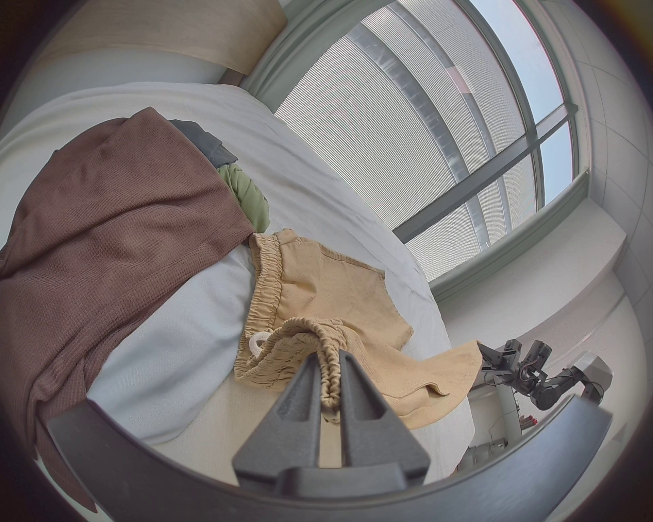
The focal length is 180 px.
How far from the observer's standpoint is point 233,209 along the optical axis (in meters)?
0.21

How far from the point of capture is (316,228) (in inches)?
16.61

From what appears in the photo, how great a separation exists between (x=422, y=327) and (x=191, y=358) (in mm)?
757

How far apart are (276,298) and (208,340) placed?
0.260 feet

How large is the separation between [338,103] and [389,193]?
2.418ft

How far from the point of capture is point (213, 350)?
13.0 centimetres

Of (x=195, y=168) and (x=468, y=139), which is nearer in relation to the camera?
(x=195, y=168)

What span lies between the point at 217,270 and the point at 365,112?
123.2 centimetres

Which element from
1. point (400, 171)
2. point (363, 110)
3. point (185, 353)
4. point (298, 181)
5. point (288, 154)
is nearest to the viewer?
point (185, 353)

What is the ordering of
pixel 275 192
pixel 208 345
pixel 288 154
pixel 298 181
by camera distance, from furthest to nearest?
1. pixel 288 154
2. pixel 298 181
3. pixel 275 192
4. pixel 208 345

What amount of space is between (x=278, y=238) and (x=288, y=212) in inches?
6.69

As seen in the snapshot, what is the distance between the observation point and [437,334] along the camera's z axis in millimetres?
794

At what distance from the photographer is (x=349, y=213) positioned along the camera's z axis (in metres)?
0.68

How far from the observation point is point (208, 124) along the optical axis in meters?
0.30

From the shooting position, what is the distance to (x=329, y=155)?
107.8cm

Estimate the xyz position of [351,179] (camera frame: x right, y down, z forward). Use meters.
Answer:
(0.182, -0.591, 1.201)

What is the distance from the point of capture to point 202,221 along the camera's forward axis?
6.44 inches

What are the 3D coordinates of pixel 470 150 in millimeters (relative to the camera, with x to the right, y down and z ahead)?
(1120, -866, 986)

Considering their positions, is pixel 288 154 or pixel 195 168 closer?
pixel 195 168

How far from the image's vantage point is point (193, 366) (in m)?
0.11

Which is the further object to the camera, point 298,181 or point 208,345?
point 298,181

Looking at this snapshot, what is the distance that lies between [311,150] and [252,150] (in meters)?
0.60

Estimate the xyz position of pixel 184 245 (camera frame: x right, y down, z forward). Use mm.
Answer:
(-136, -15, 140)
